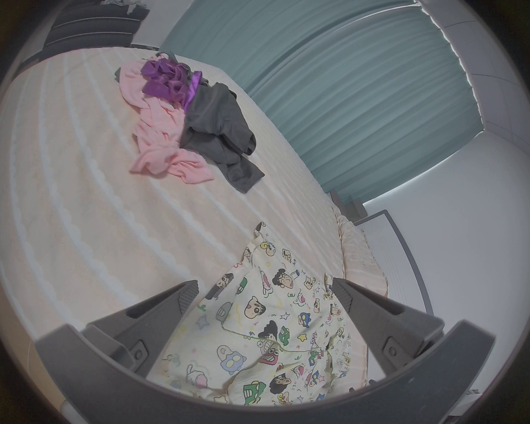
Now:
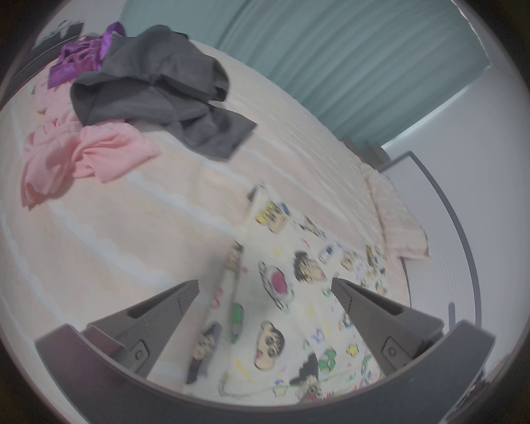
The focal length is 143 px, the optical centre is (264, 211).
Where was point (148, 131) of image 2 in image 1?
[210, 164]
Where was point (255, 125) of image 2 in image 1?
[263, 175]
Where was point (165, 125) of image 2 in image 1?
[218, 163]
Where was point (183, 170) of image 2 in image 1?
[224, 192]
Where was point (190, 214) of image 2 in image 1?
[225, 214]
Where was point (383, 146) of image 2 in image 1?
[364, 203]
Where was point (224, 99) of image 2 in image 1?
[249, 154]
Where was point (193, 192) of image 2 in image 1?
[228, 205]
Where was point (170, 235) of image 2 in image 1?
[215, 220]
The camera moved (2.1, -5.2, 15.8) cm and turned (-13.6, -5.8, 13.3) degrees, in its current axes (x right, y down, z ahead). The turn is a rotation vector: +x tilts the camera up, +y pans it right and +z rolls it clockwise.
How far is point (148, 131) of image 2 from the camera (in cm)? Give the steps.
Match in image 1: (210, 164)
Lens distortion: too large to triangulate
Depth by eye ~ 14.1 cm
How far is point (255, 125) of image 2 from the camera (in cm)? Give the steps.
Match in image 1: (263, 175)
Lens distortion: too large to triangulate
Depth by eye ~ 25.2 cm
